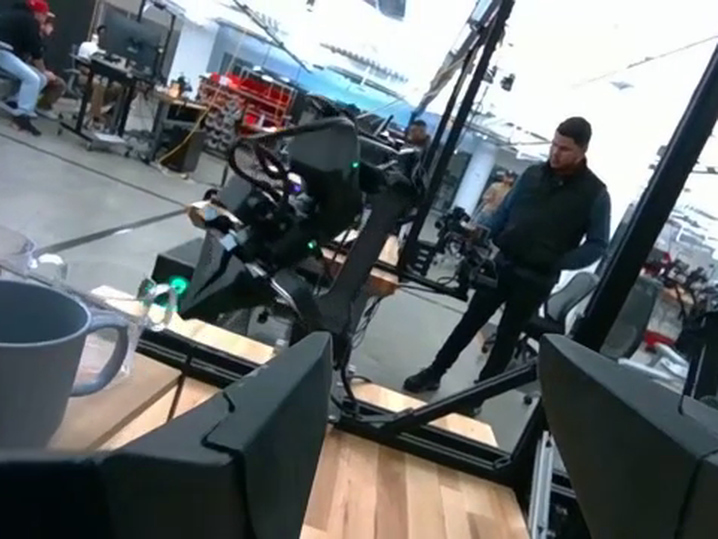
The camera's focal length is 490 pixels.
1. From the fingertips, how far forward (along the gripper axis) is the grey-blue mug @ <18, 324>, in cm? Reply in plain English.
19 centimeters or so.
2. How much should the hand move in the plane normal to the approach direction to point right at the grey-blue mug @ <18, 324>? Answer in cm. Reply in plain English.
It's 27 centimeters to the left and 9 centimeters down.
